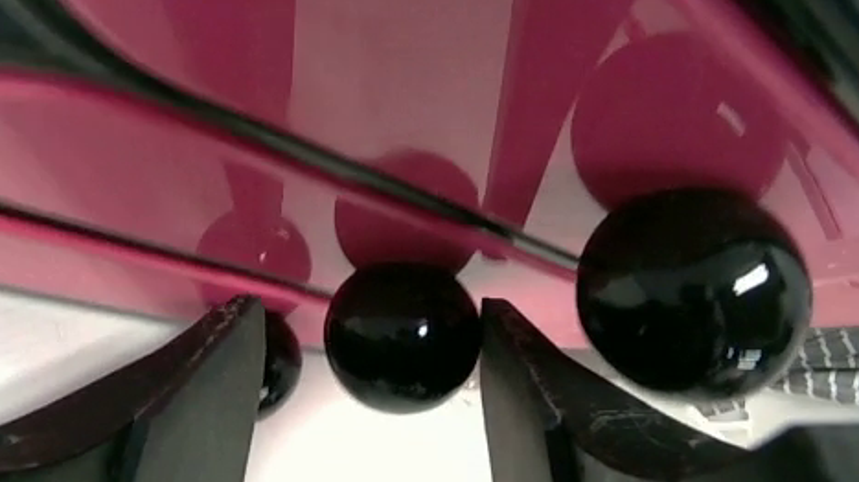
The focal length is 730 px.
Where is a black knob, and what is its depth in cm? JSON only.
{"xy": [403, 335], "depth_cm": 13.1}
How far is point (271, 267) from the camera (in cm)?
14.6
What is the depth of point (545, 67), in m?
0.07
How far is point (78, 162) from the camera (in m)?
0.10
